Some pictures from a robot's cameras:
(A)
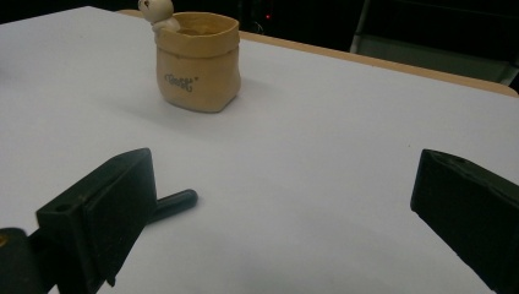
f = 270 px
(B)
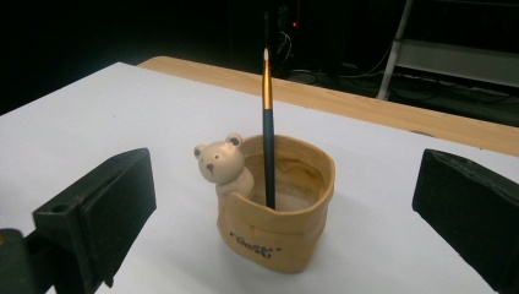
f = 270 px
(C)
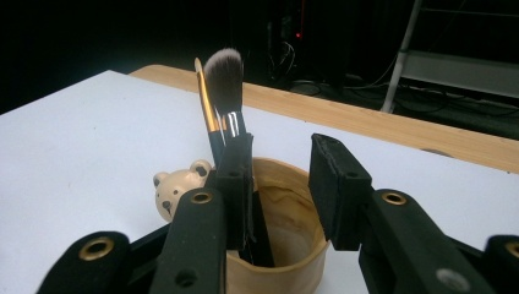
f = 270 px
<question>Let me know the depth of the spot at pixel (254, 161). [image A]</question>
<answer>The z-distance from the camera to the spot at pixel (254, 161) is 0.216 metres.</answer>
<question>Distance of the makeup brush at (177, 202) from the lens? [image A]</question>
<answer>The makeup brush at (177, 202) lies at roughly 0.168 metres from the camera.</answer>
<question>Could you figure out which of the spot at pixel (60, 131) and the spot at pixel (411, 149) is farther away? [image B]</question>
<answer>For the spot at pixel (60, 131) versus the spot at pixel (411, 149), the deeper object is the spot at pixel (60, 131).</answer>
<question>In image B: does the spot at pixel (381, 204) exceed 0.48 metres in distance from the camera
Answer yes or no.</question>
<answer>no</answer>
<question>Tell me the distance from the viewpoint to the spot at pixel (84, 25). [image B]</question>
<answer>By my estimate, the spot at pixel (84, 25) is 1.083 metres from the camera.</answer>
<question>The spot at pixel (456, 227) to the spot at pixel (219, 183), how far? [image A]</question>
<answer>The distance separating the spot at pixel (456, 227) and the spot at pixel (219, 183) is roughly 0.149 metres.</answer>
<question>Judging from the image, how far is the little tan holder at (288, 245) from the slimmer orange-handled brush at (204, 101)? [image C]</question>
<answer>The distance of the little tan holder at (288, 245) from the slimmer orange-handled brush at (204, 101) is about 0.118 metres.</answer>
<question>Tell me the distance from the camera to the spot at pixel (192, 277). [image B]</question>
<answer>The spot at pixel (192, 277) lies at roughly 0.198 metres from the camera.</answer>
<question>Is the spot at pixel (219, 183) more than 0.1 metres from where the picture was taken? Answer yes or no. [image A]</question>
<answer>yes</answer>
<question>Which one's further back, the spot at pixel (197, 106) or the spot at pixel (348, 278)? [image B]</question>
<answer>Seen from the camera, of the spot at pixel (197, 106) and the spot at pixel (348, 278) the further one is the spot at pixel (197, 106).</answer>
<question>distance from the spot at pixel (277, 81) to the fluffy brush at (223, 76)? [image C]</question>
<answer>The distance of the spot at pixel (277, 81) from the fluffy brush at (223, 76) is about 1.770 metres.</answer>
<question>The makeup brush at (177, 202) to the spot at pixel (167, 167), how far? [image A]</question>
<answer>The distance of the makeup brush at (177, 202) from the spot at pixel (167, 167) is about 0.048 metres.</answer>
